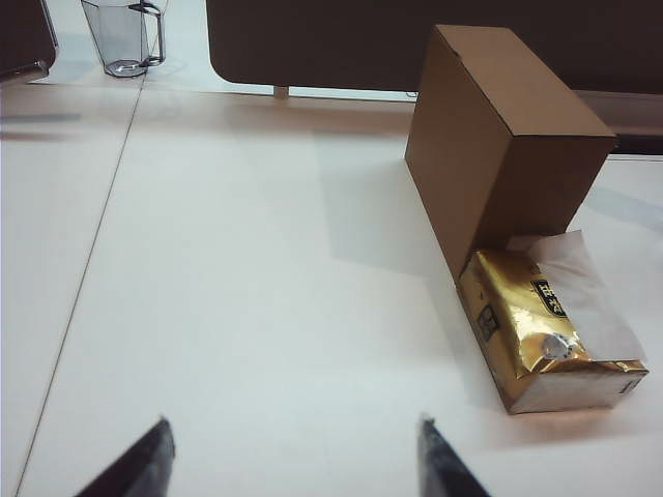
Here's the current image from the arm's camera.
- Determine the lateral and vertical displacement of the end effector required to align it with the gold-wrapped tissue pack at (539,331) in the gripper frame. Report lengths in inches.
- right: 6.4 in / down: 6.2 in
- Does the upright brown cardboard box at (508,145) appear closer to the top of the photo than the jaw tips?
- yes
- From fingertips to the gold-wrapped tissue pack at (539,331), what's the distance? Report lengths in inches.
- 12.7 in
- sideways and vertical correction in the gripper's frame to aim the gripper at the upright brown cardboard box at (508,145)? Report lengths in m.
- right: 0.139 m / down: 0.029 m
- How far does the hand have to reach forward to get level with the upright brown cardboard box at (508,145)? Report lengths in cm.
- 30.3 cm
